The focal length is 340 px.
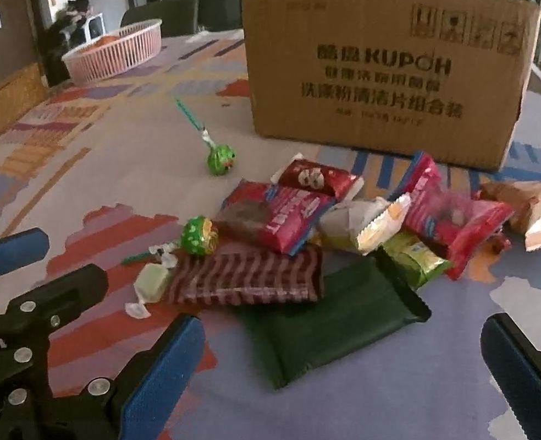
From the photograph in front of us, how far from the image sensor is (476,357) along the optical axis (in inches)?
5.55

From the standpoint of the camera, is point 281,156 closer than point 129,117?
Yes

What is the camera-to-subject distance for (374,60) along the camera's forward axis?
0.223 metres

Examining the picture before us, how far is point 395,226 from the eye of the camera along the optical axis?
0.185m

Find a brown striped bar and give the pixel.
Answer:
(250, 276)

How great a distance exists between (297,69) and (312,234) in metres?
0.140

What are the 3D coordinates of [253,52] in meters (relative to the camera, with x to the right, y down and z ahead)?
(-0.020, -0.139, 0.262)

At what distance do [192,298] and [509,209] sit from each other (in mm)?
191

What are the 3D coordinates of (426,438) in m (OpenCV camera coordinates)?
(0.065, 0.101, 0.119)

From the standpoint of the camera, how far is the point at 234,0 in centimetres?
154.3

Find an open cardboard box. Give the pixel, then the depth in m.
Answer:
(388, 66), 0.221 m

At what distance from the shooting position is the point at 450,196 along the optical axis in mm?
182

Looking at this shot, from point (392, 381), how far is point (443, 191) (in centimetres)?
11.5

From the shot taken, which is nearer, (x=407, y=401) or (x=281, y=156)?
(x=407, y=401)

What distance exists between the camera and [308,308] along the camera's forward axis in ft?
0.563

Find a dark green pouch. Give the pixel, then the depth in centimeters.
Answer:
(333, 325), 16.2 centimeters

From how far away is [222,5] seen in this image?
1590 millimetres

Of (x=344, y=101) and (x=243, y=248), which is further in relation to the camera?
(x=344, y=101)

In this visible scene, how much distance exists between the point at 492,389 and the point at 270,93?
0.274m

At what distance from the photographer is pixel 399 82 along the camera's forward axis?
0.226 meters
